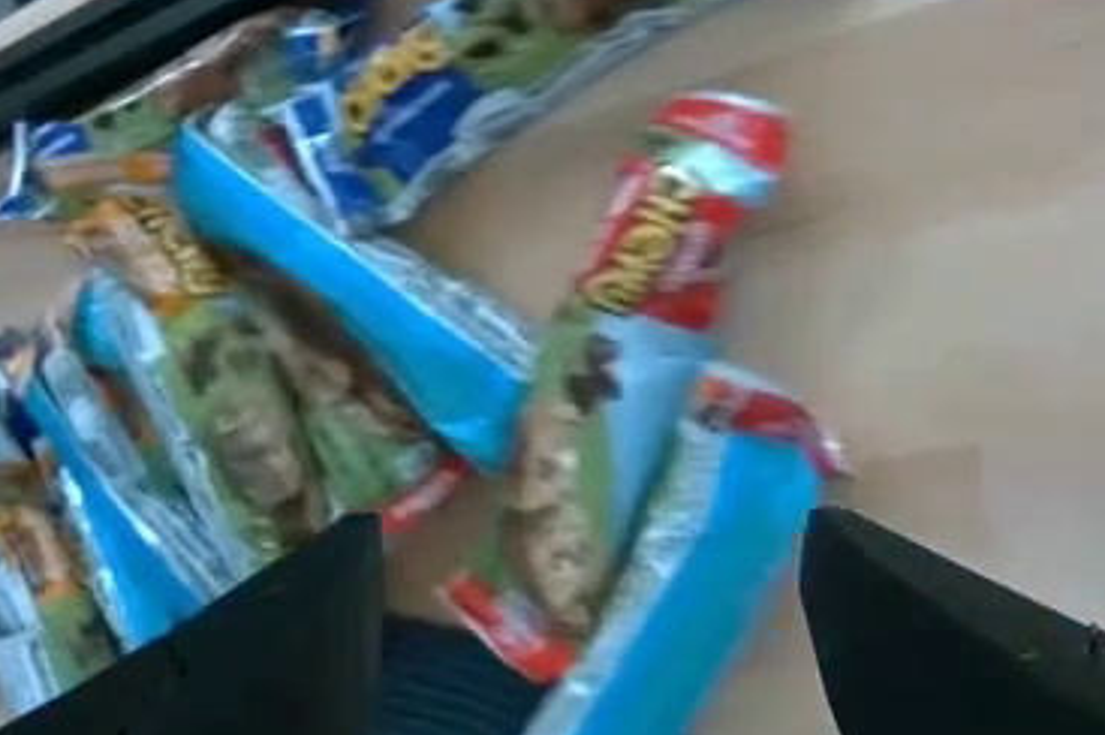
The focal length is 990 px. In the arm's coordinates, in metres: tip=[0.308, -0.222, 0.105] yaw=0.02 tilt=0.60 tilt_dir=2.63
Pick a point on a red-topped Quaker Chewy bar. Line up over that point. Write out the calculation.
Red-topped Quaker Chewy bar: pixel (624, 344)
Going straight down, the gripper lands at: (838, 456)
Gap right in the picture ≈ -0.042 m
Gap up in the picture ≈ 0.022 m
Picture right, in the arm's axes = (cos(yaw), sin(yaw)) = (cos(0.02), sin(0.02)) = (1.000, 0.020)
Picture up, in the arm's axes = (-sin(yaw), cos(yaw)) = (-0.020, 1.000)
Move = gap right × picture right + gap up × picture up = -0.042 × (1.000, 0.020) + 0.022 × (-0.020, 1.000) = (-0.042, 0.021) m
Target = tip + move = (0.308, -0.222) + (-0.042, 0.021) = (0.266, -0.201) m
Length of the move = √((-0.042)² + 0.021²) = 0.047 m
Lined up before the move (within 0.02 m)? 0.047 ≥ 0.02, so no
